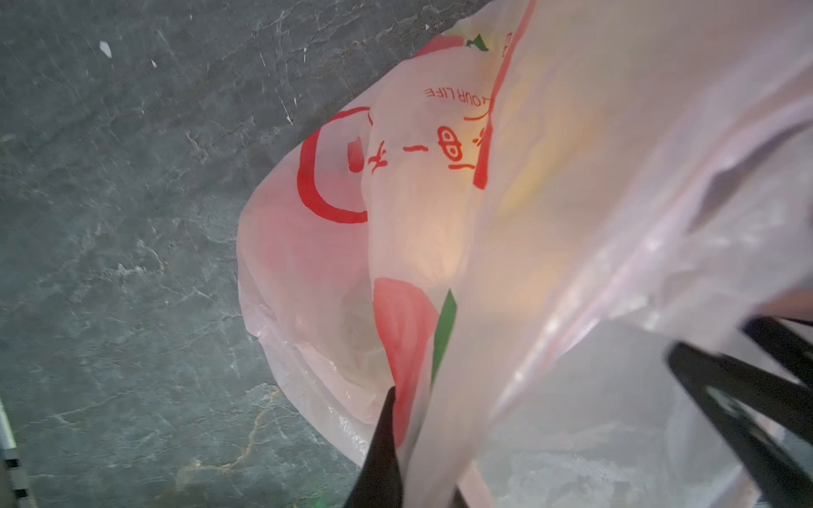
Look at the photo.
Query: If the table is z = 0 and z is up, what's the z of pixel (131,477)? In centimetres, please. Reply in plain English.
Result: Measured up from the table, pixel (131,477) is at 0.0cm.
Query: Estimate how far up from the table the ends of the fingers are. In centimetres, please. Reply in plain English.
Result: The tool tip's height over the table is 13.4cm.
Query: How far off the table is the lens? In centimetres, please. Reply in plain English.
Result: The camera is 22.0cm above the table.
